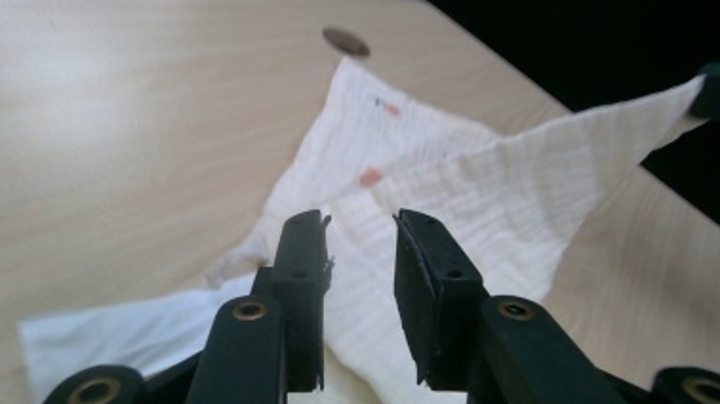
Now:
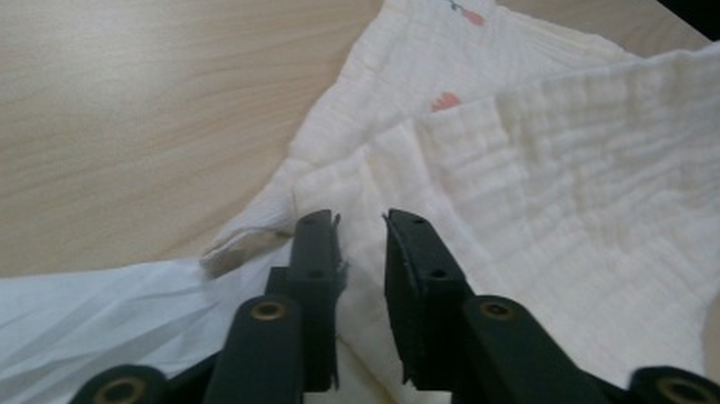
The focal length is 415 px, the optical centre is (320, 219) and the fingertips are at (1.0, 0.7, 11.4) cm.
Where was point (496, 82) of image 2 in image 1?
[407, 160]
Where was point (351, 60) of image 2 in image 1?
[303, 147]
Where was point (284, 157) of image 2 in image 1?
[259, 216]
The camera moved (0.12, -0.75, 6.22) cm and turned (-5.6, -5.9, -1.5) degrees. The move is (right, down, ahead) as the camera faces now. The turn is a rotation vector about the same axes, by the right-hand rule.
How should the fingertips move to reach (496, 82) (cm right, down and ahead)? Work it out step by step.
Same point in image 1: (407, 160)
Lens distortion: small
Without the rotation = (407, 160) rotated by (5.6, 5.9, 1.5) degrees = (457, 119)
Shift in x = 457 − 496 = -39 px
Pixels from centre = 457 − 320 = 137 px
Depth = (focal length × move right − pixels from centre × move ahead) ÷ shift = (415 × 0.12 − 137 × 6.22) ÷ (-39) = (49.8 − 852.14) ÷ (-39) = -802.34 ÷ (-39) = 20.6 cm
Right of the camera = (x − centre x) × depth ÷ focal length = (496 − 320) × 20.6 ÷ 415 = 8.7 cm
Down from the camera = (y − centre y) × depth ÷ focal length = (82 − 219) × 20.6 ÷ 415 = -6.8 cm
Offset = (right, down, depth) − fingertips = (8.7, -6.8, 20.6) − (1.0, 0.7, 11.4) = (7.7, -7.5, 9.2) cm
Between the fingers? no
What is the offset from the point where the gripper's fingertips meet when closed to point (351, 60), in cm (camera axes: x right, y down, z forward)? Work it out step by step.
Same point in image 1: (303, 147)
Lens distortion: too large to triangulate
Depth ≈ 18.1 cm
Right of the camera = (x − centre x) × depth ÷ focal length = (351 − 320) × 18.1 ÷ 415 = 1.4 cm
Down from the camera = (y − centre y) × depth ÷ focal length = (60 − 219) × 18.1 ÷ 415 = -6.9 cm
Offset = (right, down, depth) − fingertips = (1.4, -6.9, 18.1) − (1.0, 0.7, 11.4) = (0.4, -7.6, 6.7) cm
Between the fingers? no
